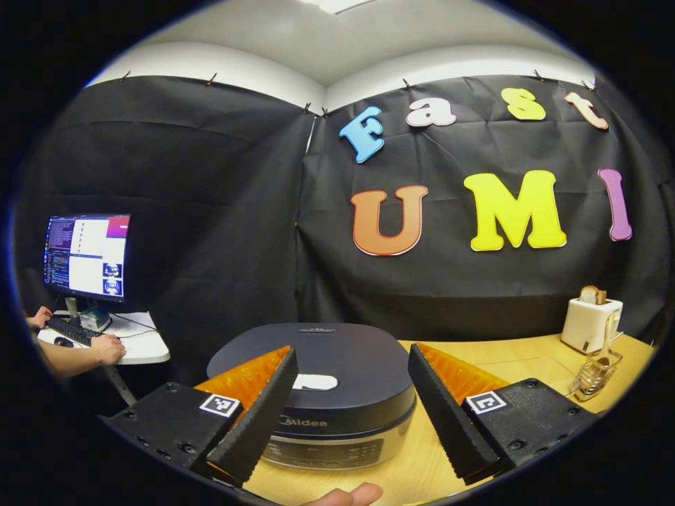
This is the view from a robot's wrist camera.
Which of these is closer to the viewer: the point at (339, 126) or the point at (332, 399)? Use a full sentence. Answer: Of the point at (339, 126) and the point at (332, 399), the one in front from the camera's view is the point at (332, 399).
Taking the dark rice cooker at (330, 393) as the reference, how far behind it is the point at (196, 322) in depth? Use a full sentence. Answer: Measured from the camera, the point at (196, 322) sits behind the dark rice cooker at (330, 393) by 59.7 centimeters.
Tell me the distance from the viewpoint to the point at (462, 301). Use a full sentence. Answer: In camera coordinates, the point at (462, 301) has a depth of 60.4 centimeters.
